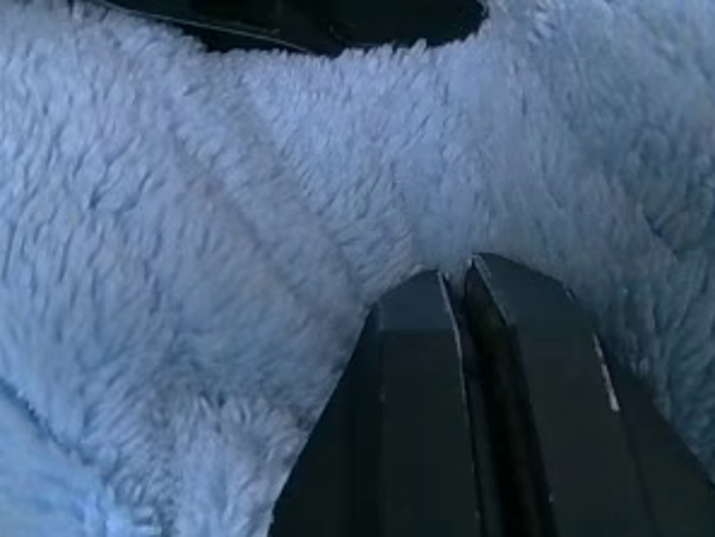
Q1. Okay, the spot at 412,470 versus the spot at 533,242: which one's closer to the camera?
A1. The spot at 412,470.

Q2. Which object, the spot at 162,328 or the spot at 528,482, has more distance to the camera?
A2. The spot at 162,328.

Q3. Estimate how far from the lens the spot at 131,256 is.
A3. 9.2 centimetres.

Q4. What's the length of the vector from the spot at 383,244 to the spot at 162,328?
A4. 2.6 centimetres.

